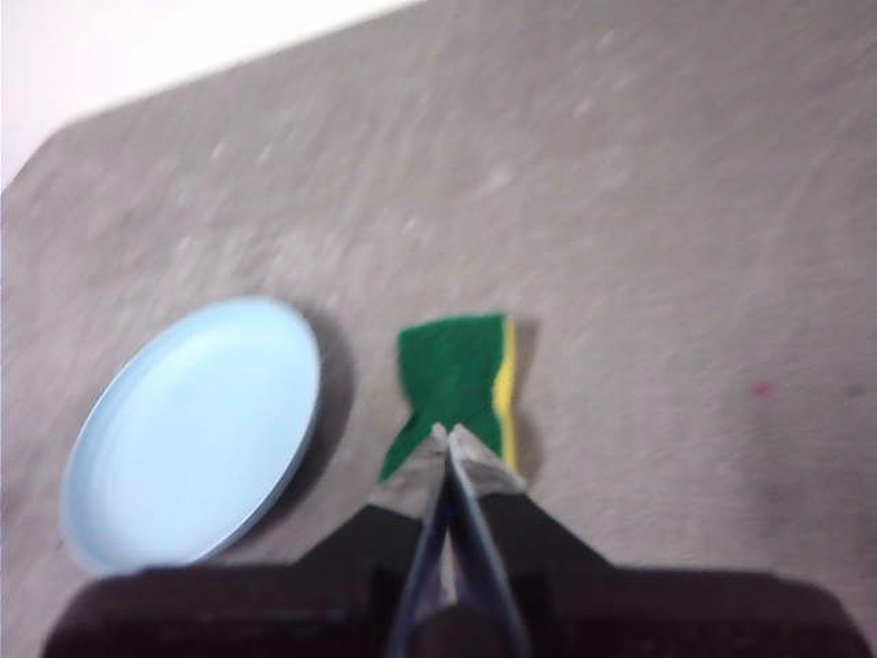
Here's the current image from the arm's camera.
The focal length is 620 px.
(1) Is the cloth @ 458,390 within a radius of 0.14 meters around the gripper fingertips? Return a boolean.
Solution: false
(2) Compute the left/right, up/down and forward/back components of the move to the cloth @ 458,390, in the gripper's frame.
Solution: right 0.005 meters, down 0.075 meters, forward 0.174 meters
